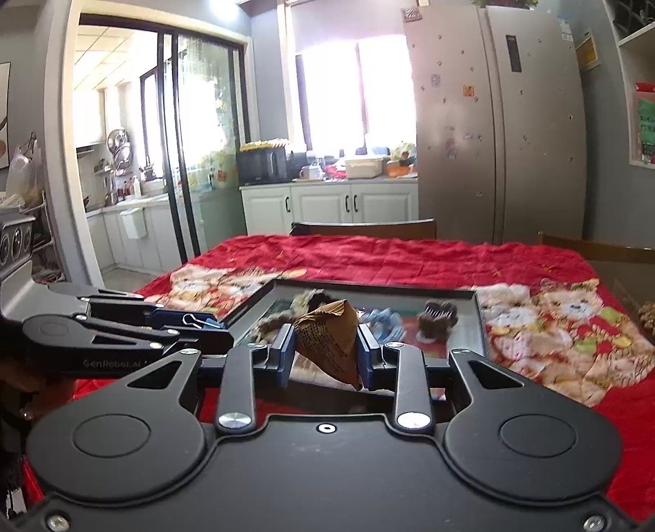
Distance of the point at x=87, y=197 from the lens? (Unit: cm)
300.8 cm
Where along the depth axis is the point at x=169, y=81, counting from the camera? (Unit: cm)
160.7 cm
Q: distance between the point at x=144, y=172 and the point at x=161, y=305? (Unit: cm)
356.5 cm
